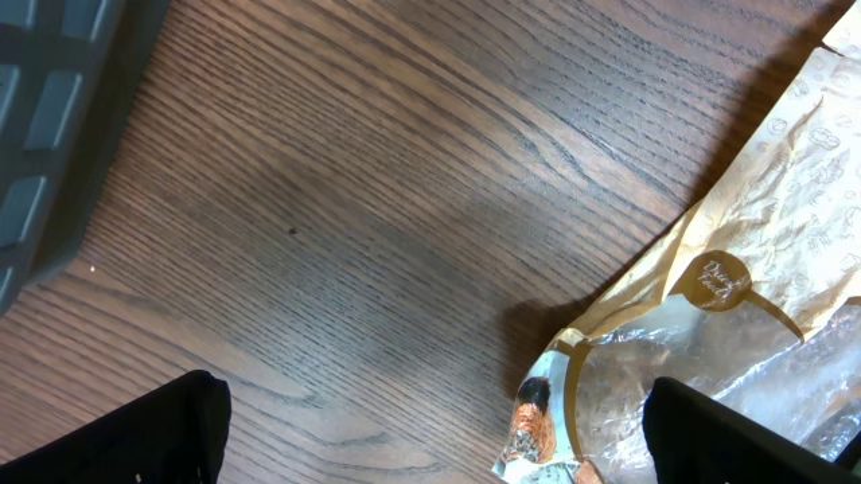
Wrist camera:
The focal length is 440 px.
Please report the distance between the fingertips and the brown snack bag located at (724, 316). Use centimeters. 12.7
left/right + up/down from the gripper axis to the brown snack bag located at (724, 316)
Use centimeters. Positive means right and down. [10.8, 2.3]
